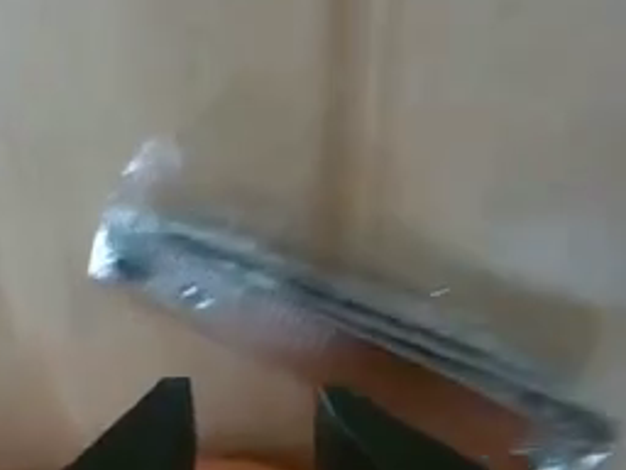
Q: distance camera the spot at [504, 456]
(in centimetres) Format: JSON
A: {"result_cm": 13.7}
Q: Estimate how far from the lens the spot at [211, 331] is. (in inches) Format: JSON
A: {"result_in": 5.2}
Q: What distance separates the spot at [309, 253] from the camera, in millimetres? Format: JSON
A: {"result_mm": 124}
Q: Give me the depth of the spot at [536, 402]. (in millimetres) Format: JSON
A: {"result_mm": 133}
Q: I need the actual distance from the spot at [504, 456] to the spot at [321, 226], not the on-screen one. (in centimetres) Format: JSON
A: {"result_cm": 5.1}
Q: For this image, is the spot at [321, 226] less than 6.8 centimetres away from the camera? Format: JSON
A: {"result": false}
